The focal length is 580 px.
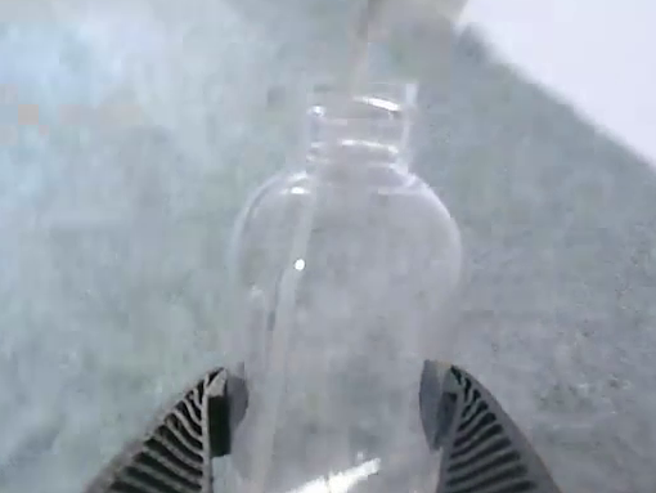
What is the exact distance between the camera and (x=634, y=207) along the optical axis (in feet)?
1.29

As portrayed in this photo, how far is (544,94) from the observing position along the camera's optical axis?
1.525 feet

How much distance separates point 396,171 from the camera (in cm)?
37.1

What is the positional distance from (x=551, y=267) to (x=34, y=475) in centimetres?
29.1

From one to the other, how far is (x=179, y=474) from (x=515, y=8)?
490 millimetres

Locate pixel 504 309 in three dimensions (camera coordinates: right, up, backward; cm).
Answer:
(10.1, -3.6, -32.4)

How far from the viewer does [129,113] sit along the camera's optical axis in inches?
15.37

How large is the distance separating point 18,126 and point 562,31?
39.8 cm

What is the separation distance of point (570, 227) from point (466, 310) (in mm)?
109

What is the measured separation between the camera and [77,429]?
25.8 cm

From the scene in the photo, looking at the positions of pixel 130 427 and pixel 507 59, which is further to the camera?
pixel 507 59

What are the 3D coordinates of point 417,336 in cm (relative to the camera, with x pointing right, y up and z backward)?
(4.5, -4.5, -28.9)

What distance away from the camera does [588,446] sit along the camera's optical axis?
276 millimetres

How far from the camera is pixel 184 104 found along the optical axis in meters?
0.40

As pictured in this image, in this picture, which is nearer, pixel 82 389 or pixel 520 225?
pixel 82 389

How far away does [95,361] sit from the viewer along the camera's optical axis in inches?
10.98

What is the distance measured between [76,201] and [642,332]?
332 mm

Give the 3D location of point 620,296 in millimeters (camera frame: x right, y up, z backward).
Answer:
(176, -30, -340)

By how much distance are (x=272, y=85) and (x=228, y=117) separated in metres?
0.05

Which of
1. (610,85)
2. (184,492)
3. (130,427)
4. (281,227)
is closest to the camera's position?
(184,492)

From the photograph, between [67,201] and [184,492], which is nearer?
[184,492]

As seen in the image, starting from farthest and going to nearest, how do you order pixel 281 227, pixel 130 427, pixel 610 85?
1. pixel 610 85
2. pixel 281 227
3. pixel 130 427

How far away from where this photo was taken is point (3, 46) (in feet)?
1.38
